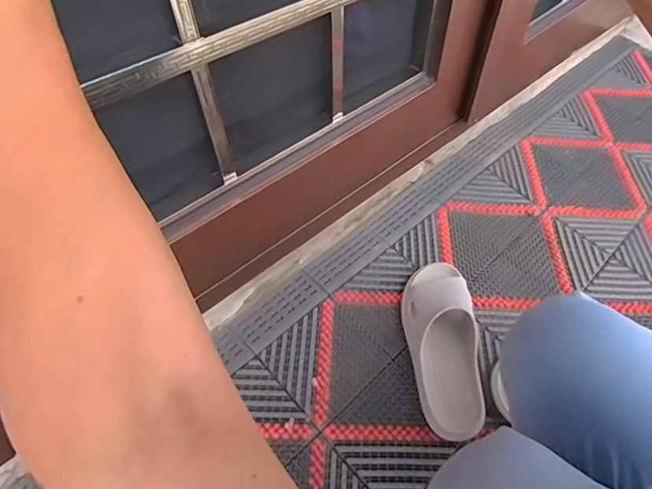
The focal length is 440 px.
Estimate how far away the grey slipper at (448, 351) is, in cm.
67.0
